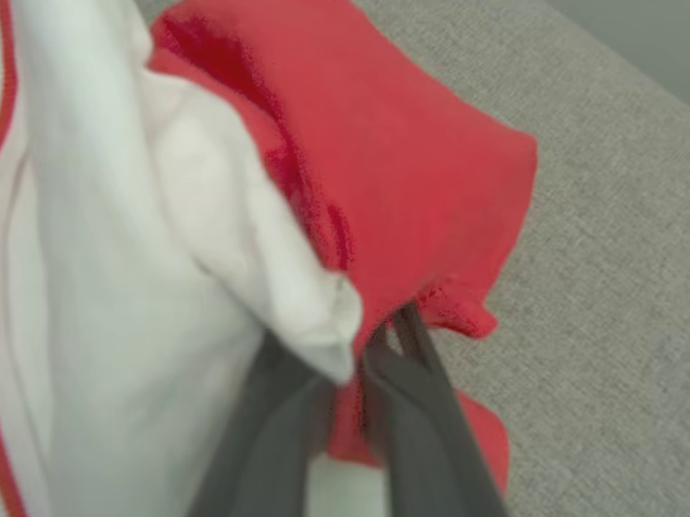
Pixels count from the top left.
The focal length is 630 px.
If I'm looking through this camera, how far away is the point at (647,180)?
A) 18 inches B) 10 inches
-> B)
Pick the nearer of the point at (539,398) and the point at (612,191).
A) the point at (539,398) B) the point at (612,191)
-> A)
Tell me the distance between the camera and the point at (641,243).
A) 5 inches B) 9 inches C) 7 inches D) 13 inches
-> B)
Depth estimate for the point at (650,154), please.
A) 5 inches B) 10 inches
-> B)
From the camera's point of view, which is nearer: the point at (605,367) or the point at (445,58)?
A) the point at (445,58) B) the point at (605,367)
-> B)
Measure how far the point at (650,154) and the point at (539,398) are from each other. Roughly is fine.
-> 5 inches
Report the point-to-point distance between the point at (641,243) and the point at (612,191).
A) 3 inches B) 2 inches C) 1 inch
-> C)
